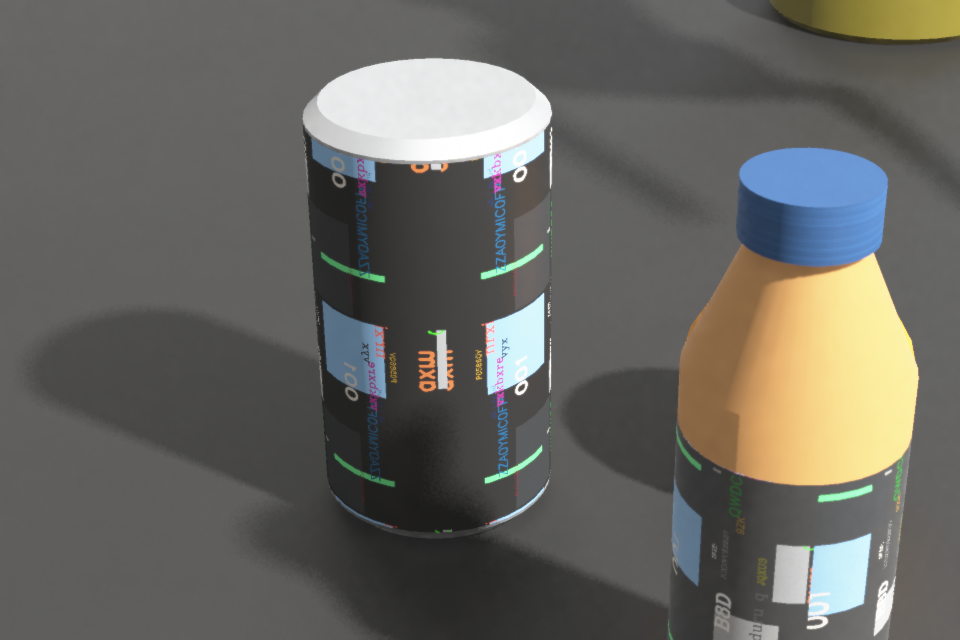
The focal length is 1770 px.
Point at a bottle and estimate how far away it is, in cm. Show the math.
Location: (794, 417)
Endpoints: (678, 391), (915, 401)
Apparent size = √((915 − 678)² + (401 − 391)²) = 237 px
Real size ≈ 5.0 cm
Depth = focal length × real size ÷ apparent size = 1770 × 5.0 ÷ 237 = 37.3 cm
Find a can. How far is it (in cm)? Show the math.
Location: (432, 292)
Endpoints: (427, 59), (427, 537)
Apparent size = 537 − 59 = 478 px
Real size ≈ 13.3 cm
Depth = focal length × real size ÷ apparent size = 1770 × 13.3 ÷ 478 = 49.2 cm
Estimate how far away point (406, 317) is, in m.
0.46
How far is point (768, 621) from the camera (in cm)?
38.6
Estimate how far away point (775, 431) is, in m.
0.36
